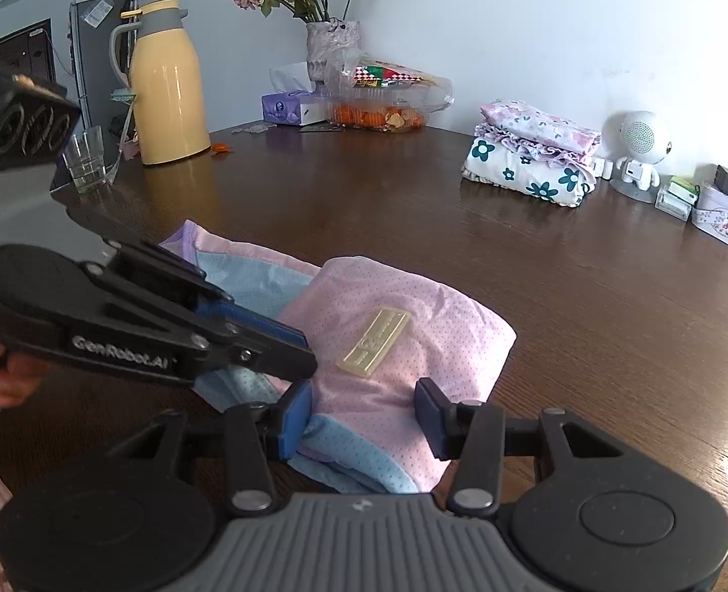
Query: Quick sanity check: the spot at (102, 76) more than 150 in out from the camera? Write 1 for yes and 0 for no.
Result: 0
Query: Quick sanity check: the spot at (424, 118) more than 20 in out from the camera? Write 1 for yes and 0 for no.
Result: 1
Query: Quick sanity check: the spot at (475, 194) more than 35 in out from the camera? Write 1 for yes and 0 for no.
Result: 0
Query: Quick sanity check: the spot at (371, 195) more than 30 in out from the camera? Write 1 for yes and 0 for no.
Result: 0
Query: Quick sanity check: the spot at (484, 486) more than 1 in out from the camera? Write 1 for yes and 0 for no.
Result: 1
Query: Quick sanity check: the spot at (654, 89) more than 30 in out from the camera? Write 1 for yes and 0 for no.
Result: 0
